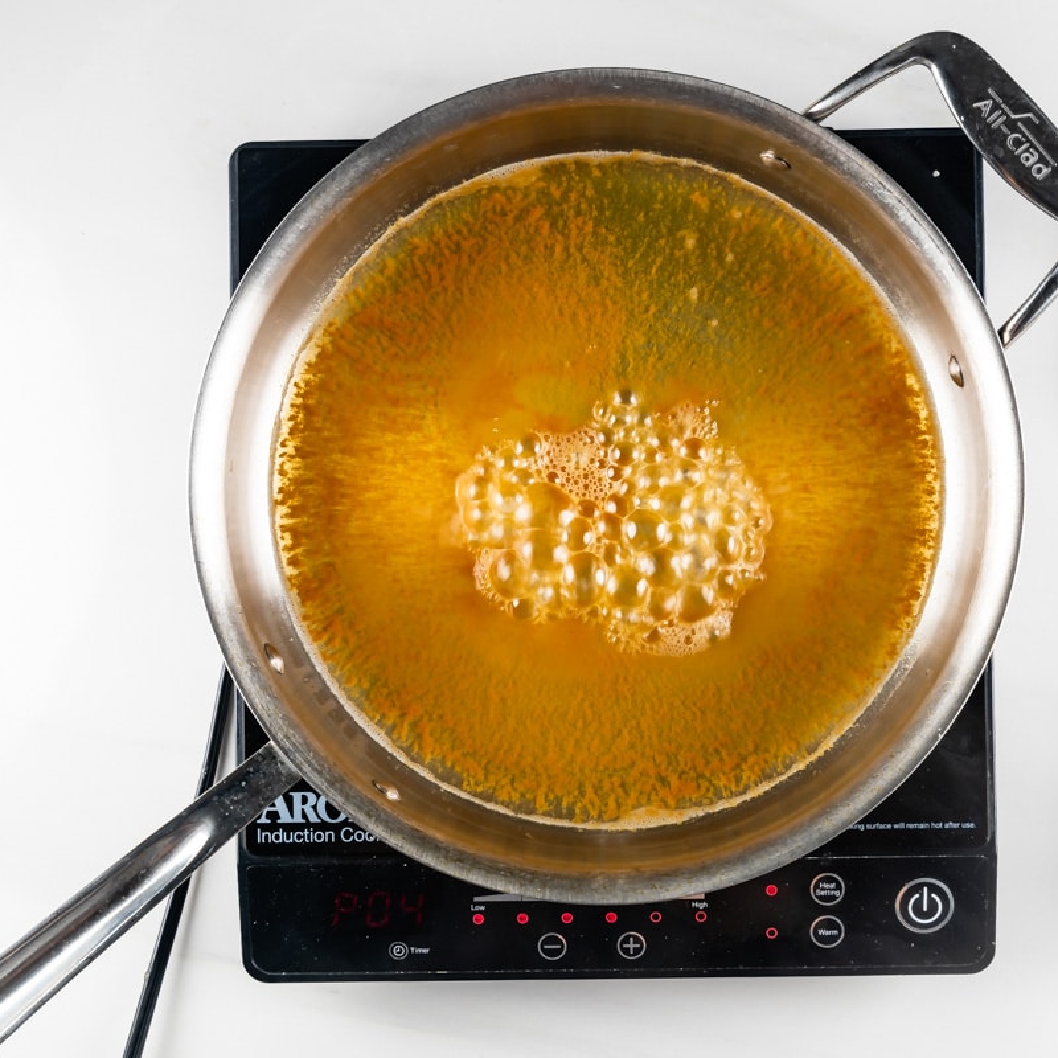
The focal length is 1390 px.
distance from camera to the bubbling caramel located at (606, 491) (inches) = 20
est. distance the bubbling caramel located at (606, 491) to the pan handle located at (1003, 148) (inches) = 7
width across the foam bubble cluster (inches) = 4
the bubbling caramel located at (606, 491) width (inches) = 10
